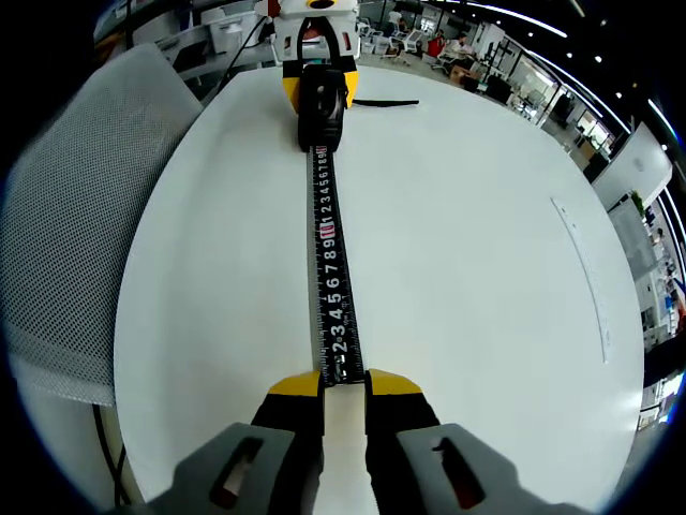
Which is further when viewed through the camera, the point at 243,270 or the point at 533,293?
the point at 533,293

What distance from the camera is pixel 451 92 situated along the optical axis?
40.2 cm

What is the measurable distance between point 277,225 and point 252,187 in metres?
0.052

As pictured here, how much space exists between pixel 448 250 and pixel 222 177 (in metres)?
0.219

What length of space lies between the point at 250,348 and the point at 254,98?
36.6cm

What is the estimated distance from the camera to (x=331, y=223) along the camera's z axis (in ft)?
0.543

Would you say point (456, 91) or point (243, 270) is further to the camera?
point (456, 91)

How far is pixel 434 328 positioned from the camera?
5.75 inches

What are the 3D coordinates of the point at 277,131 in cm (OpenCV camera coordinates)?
(-8.1, -15.7, 22.6)

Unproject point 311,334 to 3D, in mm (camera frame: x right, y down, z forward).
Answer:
(-22, 43, 136)

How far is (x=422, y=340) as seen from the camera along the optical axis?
142 mm

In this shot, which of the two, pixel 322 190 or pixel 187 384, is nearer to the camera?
pixel 187 384

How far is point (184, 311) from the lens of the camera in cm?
12.9

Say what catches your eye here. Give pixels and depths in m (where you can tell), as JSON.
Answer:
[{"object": "thin black cable", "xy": [385, 103]}, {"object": "case", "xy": [322, 106], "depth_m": 0.168}]

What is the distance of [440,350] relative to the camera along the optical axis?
14.0 cm

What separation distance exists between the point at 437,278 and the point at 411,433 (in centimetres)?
12.8

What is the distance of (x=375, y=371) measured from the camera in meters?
0.103

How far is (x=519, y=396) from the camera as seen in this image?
0.410ft
